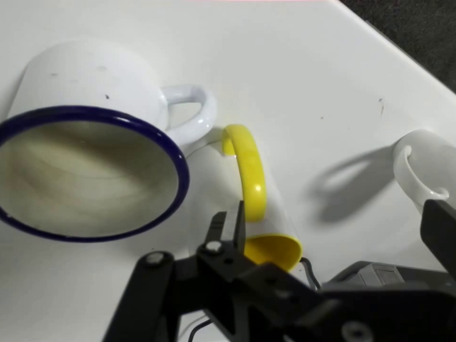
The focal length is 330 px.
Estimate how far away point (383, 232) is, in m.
0.485
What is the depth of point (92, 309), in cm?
39.8
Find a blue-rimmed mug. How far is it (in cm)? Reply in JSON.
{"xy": [81, 137], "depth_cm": 21.4}
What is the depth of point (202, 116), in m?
0.170
